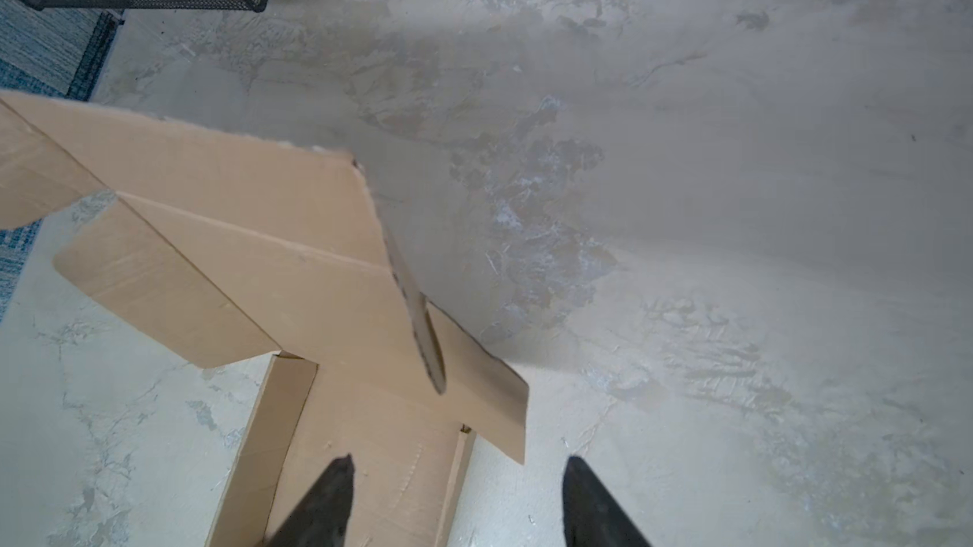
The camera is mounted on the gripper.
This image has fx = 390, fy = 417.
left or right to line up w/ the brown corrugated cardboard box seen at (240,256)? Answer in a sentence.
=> To bring the tool in line with the brown corrugated cardboard box seen at (240,256), nudge it left.
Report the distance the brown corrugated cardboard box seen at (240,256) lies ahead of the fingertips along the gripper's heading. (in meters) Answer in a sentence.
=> The remaining forward travel before the fingers are even with the brown corrugated cardboard box seen at (240,256) is 0.086 meters.
